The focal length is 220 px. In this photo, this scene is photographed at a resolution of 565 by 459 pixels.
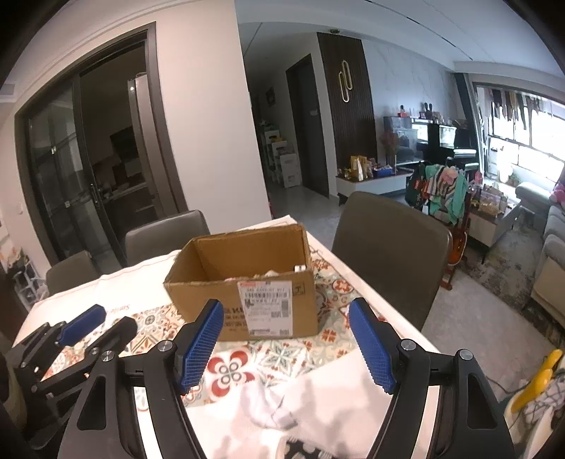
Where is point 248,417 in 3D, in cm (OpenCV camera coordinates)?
(-5.3, 24.6, 23.3)

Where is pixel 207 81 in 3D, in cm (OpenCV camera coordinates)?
(-51.5, -106.9, 107.0)

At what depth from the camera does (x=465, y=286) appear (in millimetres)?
1143

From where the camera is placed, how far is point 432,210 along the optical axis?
1.123 meters

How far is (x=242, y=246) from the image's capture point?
1.368ft

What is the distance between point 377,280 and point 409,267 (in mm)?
96

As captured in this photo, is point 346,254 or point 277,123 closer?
point 346,254

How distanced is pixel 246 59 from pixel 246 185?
2620 millimetres

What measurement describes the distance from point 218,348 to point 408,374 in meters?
0.367

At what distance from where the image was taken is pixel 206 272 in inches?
17.72

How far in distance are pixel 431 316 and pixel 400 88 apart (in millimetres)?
3033

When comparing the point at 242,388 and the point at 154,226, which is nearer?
the point at 242,388

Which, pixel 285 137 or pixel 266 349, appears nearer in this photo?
pixel 266 349

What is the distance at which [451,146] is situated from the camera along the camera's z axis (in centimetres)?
273.2

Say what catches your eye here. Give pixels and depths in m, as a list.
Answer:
- white cloth (317,403): 0.245 m

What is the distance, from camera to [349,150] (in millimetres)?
2433

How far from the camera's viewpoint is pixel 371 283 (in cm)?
50.1

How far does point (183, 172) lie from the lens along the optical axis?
4.270 feet
